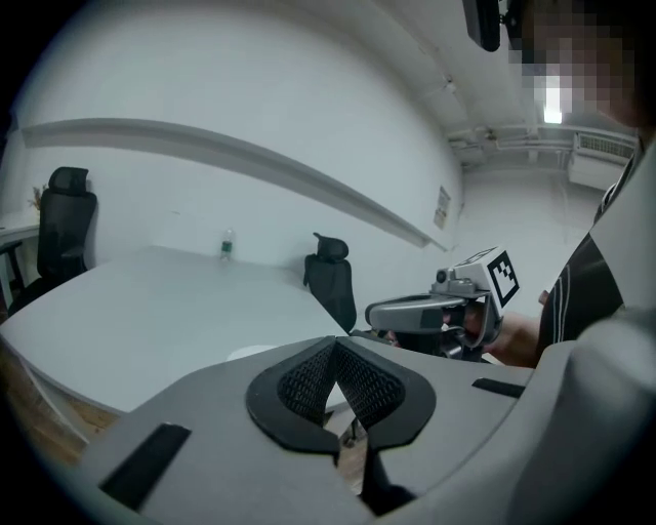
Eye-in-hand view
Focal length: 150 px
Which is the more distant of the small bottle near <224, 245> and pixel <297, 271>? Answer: pixel <297, 271>
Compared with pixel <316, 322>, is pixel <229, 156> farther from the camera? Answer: yes
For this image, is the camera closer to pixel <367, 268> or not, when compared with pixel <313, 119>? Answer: no
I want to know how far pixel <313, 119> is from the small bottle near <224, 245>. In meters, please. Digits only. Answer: 1.04
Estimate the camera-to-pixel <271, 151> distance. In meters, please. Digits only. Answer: 0.79
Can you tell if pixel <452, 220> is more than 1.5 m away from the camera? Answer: yes
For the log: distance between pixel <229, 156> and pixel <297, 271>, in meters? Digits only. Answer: 0.95
